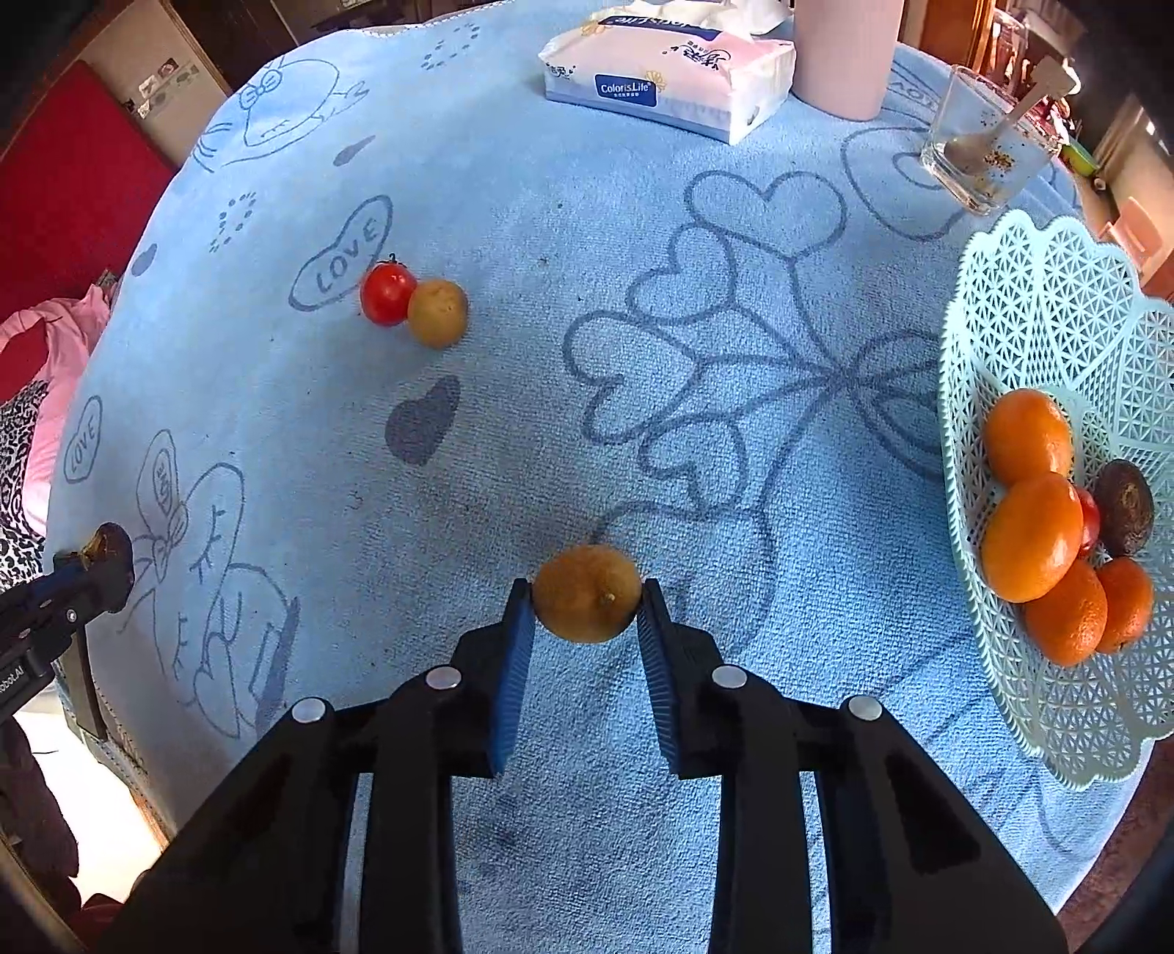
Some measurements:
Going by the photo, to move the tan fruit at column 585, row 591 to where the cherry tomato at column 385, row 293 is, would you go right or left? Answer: left
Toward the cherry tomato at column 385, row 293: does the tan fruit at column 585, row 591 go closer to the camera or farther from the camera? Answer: farther
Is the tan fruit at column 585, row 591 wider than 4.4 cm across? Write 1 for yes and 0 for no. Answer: 0
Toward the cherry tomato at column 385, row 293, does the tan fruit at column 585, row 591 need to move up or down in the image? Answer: up
